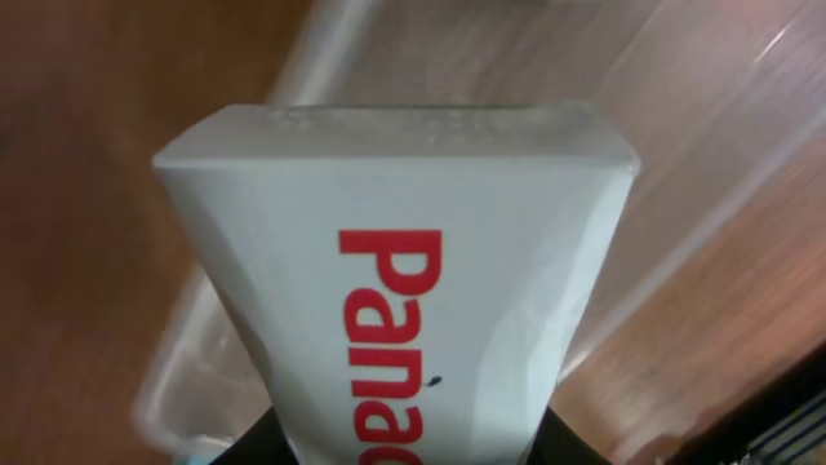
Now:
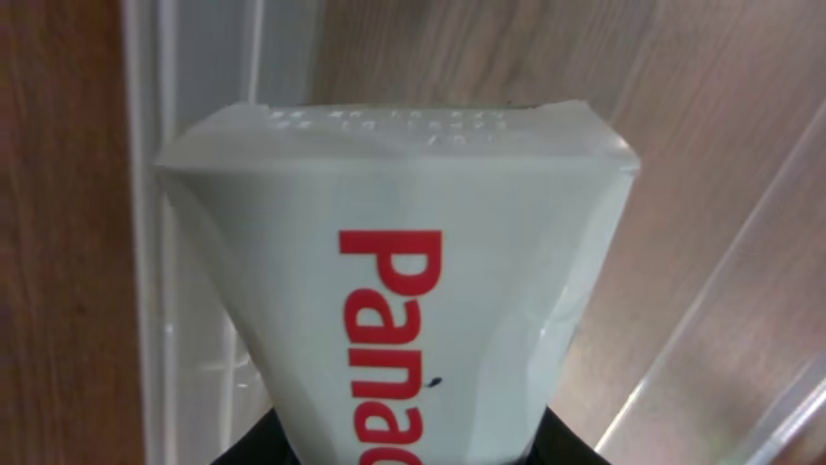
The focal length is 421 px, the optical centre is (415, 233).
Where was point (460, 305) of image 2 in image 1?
moved
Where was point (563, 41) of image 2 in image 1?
[536, 76]
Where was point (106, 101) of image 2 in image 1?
out of view
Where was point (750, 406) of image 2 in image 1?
[596, 402]
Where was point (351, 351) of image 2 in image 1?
moved
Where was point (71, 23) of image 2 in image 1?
out of view
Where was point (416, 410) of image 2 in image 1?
moved
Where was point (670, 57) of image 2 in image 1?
[603, 112]
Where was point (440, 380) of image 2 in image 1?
moved
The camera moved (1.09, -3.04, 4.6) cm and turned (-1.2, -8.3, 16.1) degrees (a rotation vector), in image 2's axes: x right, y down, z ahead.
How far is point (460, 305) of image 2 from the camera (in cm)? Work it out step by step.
Same point in image 1: it moved, so can't triangulate
Depth by eye ≈ 5.0 cm
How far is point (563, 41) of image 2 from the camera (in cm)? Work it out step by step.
Same point in image 1: (536, 76)
Lens distortion: small
Without the rotation = (536, 76) rotated by (1.2, 8.3, -16.1) degrees = (552, 21)
Shift in y = 21 - 41 = -20 px
Pixels from centre = 21 - 233 = -212 px
Depth = (focal length × move down - pixels from centre × move ahead) / shift = (421 × (-3.04) - (-212) × 4.6) / (-20) = (-1279.84 - (-975.2)) / (-20) = -304.64 / (-20) = 15.2 cm
